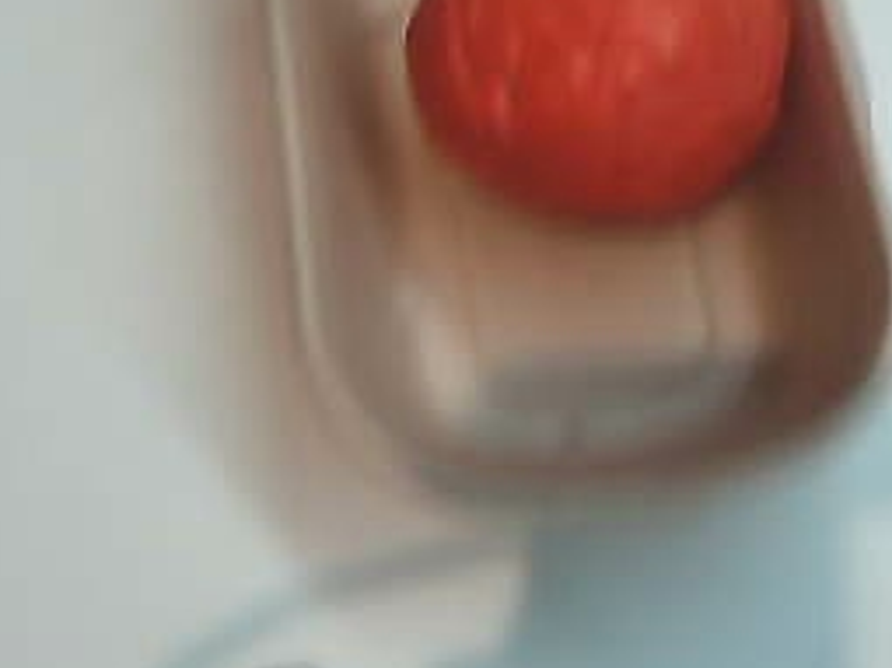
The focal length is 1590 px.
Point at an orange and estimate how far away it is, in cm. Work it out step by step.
Location: (599, 26)
Endpoints: (407, 45), (788, 45)
Apparent size = 788 - 407 = 381 px
True size ≈ 7.1 cm
Distance = focal length * true size / apparent size = 1590 * 7.1 / 381 = 29.6 cm
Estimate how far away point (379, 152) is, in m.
0.352
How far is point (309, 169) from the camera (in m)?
0.317
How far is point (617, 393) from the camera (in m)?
0.329
